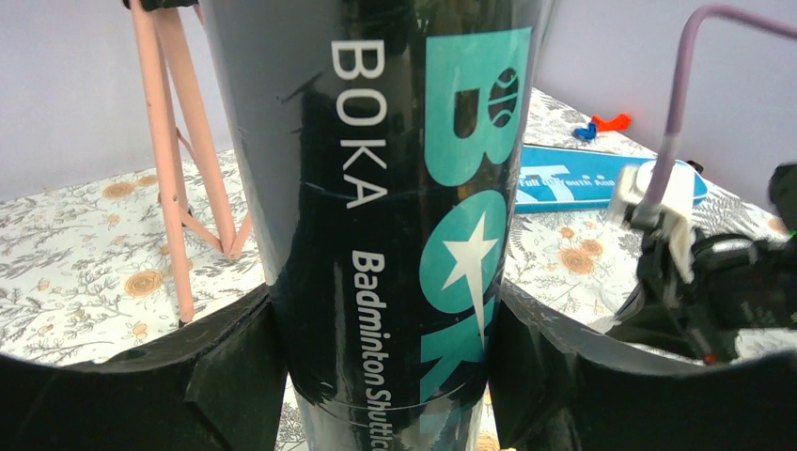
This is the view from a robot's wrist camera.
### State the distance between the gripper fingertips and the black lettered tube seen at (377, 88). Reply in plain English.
About 3.7 in straight-line.

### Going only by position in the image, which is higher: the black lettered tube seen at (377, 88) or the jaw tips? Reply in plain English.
The black lettered tube seen at (377, 88) is higher in the image.

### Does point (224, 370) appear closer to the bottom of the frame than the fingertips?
Yes.

